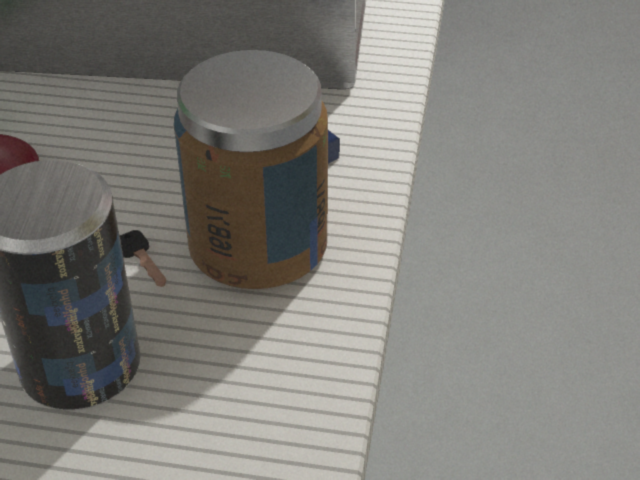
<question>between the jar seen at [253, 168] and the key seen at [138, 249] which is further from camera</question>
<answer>The key.</answer>
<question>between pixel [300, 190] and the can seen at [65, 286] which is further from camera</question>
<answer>Pixel [300, 190].</answer>
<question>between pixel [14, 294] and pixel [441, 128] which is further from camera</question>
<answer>Pixel [441, 128].</answer>
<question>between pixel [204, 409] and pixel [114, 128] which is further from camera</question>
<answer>Pixel [114, 128].</answer>
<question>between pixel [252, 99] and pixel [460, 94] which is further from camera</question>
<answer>Pixel [460, 94].</answer>
